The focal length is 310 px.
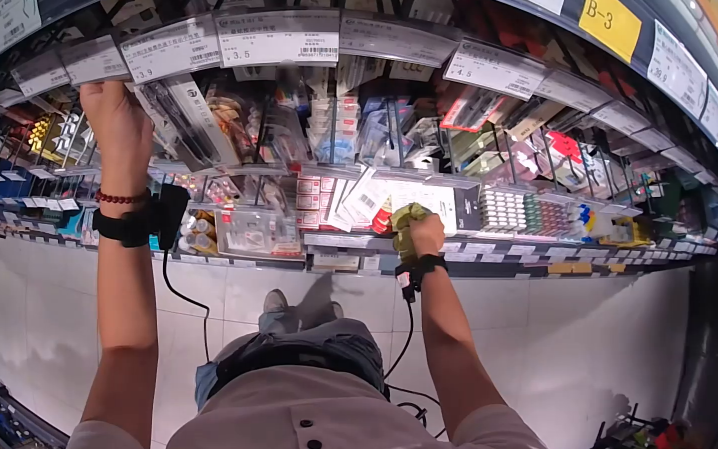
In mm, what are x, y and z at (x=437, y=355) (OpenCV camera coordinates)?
(112, 180, 389)

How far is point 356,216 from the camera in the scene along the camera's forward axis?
67.8cm

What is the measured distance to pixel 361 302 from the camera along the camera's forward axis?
1315 millimetres

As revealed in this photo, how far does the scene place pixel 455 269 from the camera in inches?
49.92

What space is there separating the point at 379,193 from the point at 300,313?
76.6 cm

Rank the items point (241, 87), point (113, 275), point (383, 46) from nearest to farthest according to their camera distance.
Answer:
point (383, 46) < point (113, 275) < point (241, 87)

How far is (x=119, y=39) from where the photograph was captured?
0.460ft

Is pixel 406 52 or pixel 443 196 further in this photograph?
pixel 443 196

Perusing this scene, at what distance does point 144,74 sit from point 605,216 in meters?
1.114

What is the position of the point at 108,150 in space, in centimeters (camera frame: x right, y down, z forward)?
(-20.9, -6.5, 18.9)

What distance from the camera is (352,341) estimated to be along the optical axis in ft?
1.563

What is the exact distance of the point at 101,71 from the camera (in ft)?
0.500

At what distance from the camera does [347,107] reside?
480 mm

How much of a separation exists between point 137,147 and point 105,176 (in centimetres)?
4.0

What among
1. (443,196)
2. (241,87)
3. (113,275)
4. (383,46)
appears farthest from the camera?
(443,196)

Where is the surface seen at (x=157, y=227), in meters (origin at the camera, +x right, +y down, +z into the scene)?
(-0.208, 0.003, 0.269)

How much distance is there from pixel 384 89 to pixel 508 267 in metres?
1.057

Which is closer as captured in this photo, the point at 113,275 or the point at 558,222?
the point at 113,275

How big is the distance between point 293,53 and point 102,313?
313mm

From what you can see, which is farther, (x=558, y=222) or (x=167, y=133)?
(x=558, y=222)

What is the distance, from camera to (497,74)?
19.5 cm

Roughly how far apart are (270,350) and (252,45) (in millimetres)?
390

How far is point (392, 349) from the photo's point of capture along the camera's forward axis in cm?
129.9
